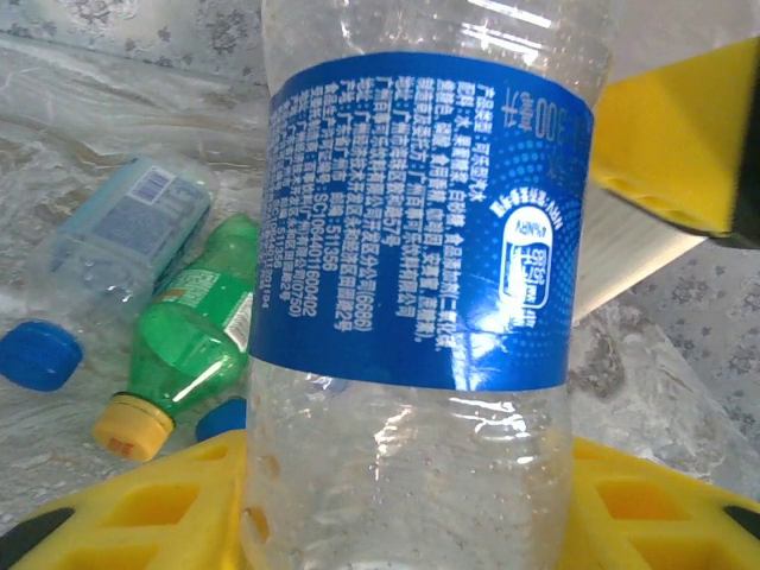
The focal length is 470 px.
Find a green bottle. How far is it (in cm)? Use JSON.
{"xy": [191, 335], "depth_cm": 23.0}
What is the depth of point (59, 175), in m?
0.315
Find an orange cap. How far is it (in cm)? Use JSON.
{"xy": [133, 428], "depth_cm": 20.3}
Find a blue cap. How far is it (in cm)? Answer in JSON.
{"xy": [40, 355], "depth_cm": 20.5}
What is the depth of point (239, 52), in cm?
49.4
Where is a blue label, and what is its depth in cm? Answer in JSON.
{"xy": [425, 175], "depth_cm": 5.7}
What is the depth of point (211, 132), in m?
0.417
